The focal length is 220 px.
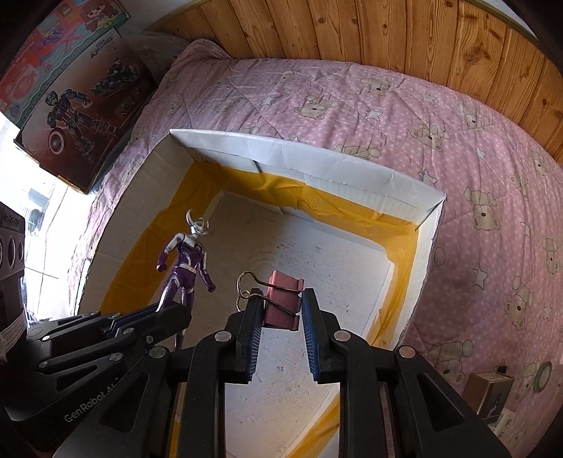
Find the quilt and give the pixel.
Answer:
(475, 158)

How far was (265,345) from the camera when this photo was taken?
0.200m

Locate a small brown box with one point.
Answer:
(489, 394)

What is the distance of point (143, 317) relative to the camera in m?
0.113

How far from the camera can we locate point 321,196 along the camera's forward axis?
158 mm

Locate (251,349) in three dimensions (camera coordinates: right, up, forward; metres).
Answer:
(-0.012, -0.043, 0.077)

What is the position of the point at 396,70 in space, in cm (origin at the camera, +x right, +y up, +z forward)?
(22.7, 33.2, 28.6)

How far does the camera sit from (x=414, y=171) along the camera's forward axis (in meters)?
0.219

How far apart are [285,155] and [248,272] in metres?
0.134

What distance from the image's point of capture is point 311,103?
29.6 centimetres

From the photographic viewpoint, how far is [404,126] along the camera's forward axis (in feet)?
0.793

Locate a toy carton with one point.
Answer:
[80, 105]

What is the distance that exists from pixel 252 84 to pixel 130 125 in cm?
42.5

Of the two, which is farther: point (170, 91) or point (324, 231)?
point (170, 91)

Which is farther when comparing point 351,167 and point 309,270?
point 309,270

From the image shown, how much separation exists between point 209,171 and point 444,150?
303mm

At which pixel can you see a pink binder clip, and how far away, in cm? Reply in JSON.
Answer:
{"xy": [283, 300], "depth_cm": 11.8}

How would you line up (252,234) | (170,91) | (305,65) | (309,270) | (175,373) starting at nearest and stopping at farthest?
(175,373)
(309,270)
(252,234)
(305,65)
(170,91)

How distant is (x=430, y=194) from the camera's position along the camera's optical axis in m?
0.092

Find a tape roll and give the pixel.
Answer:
[542, 375]

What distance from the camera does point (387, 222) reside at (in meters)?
0.144

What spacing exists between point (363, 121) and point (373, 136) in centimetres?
3.3
